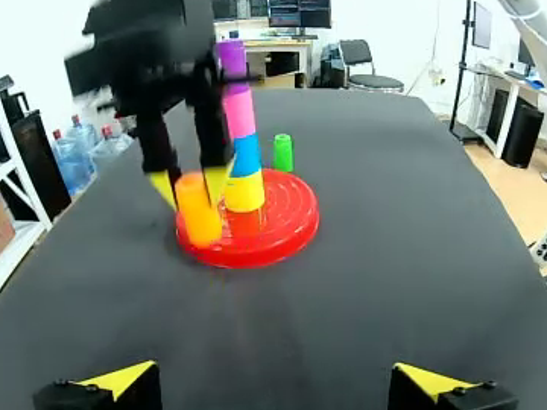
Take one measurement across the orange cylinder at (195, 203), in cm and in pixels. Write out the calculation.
Actual span ≈ 6.3 cm
Endpoints: (185, 174), (210, 243)
Apparent span = √((210 - 185)² + (243 - 174)²) = 73 px
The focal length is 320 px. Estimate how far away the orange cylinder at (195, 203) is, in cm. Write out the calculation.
Distance = focal length · actual span / apparent span = 320 · 6.3 / 73 = 27.6 cm
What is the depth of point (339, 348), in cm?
25.4
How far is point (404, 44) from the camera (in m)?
2.744
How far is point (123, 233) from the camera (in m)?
0.383
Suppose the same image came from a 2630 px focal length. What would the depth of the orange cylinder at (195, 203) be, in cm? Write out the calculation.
Distance = focal length · actual span / apparent span = 2630 · 6.3 / 73 = 227.0 cm
